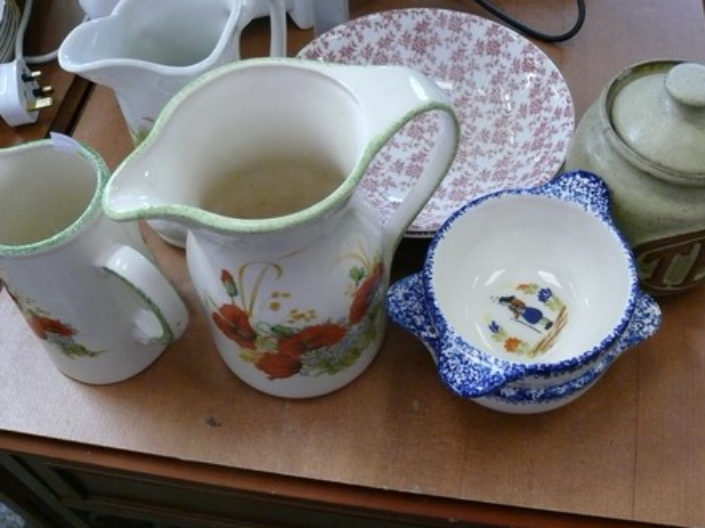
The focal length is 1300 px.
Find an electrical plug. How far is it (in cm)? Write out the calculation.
Location: (19, 93)
Edges: (5, 63), (31, 122)
Size in the image = √((31 − 5)² + (122 − 63)²) = 64 px
Actual size ≈ 4.9 cm
Distance from the camera = focal length × actual size / size in the image = 1300 × 4.9 / 64 = 99.5 cm
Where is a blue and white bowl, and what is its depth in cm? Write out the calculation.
Location: (528, 295)
Edges: (429, 346), (627, 244)
Size in the image = √((627 − 429)² + (346 − 244)²) = 223 px
Actual size ≈ 14.9 cm
Distance from the camera = focal length × actual size / size in the image = 1300 × 14.9 / 223 = 86.9 cm
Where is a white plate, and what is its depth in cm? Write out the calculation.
Location: (480, 101)
Edges: (343, 24), (554, 171)
Size in the image = √((554 − 343)² + (171 − 24)²) = 257 px
Actual size ≈ 19.4 cm
Distance from the camera = focal length × actual size / size in the image = 1300 × 19.4 / 257 = 98.1 cm
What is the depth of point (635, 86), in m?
0.86
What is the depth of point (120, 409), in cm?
88.2
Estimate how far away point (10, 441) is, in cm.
88.6
